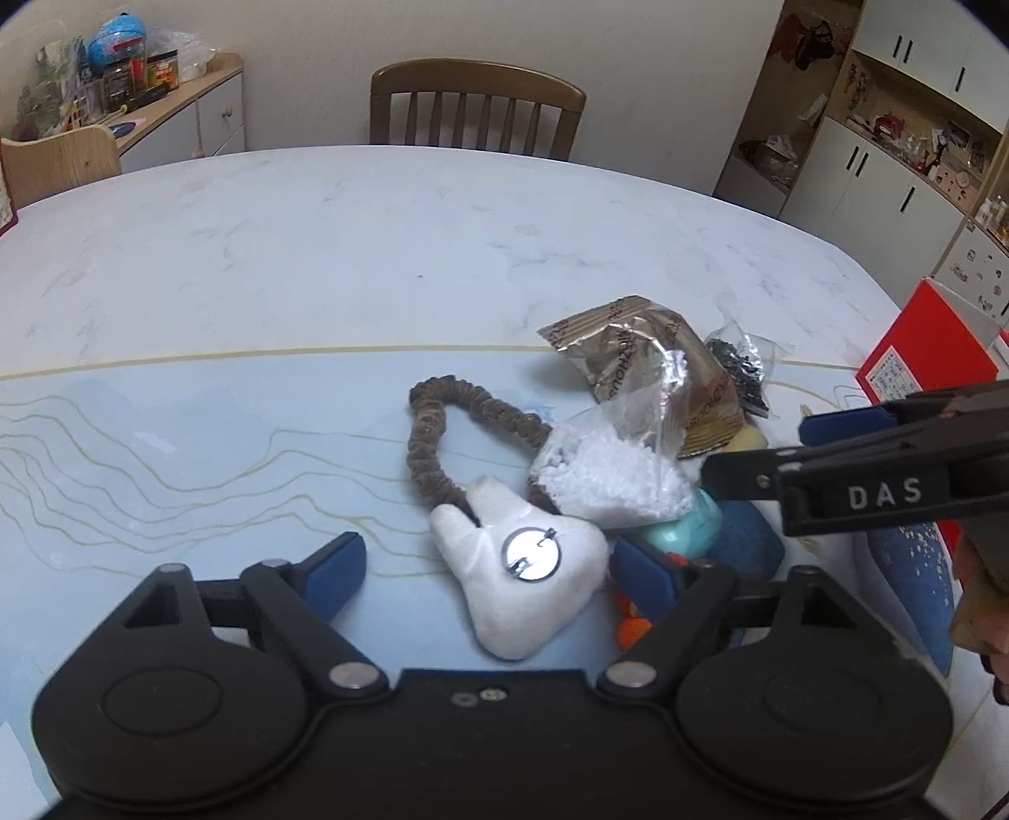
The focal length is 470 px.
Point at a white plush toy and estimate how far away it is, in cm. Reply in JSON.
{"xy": [527, 571], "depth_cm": 12.5}
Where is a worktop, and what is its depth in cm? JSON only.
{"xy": [316, 253], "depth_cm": 24.9}
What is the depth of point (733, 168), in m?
2.18
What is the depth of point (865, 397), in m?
0.27
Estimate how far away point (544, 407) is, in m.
0.20
